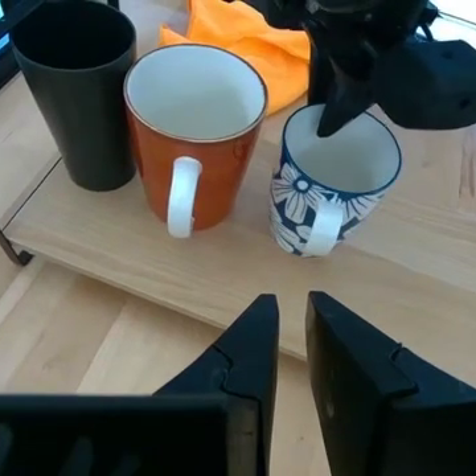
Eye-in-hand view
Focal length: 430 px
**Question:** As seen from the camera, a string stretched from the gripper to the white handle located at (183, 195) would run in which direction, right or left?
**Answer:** left

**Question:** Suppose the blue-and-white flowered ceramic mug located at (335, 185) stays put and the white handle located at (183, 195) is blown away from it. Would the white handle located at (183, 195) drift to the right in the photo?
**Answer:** no

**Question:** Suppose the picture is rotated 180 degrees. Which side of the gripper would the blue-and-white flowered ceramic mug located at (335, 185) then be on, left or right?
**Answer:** left

